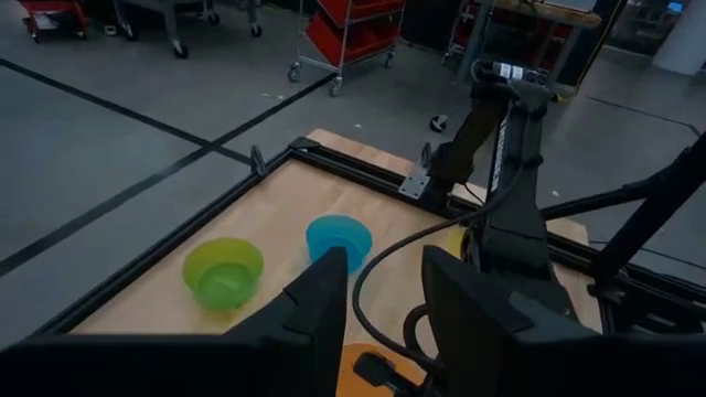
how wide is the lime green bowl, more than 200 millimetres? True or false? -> False.
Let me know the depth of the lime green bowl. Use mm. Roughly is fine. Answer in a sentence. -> Along the camera's viewing axis, the lime green bowl is 592 millimetres out.
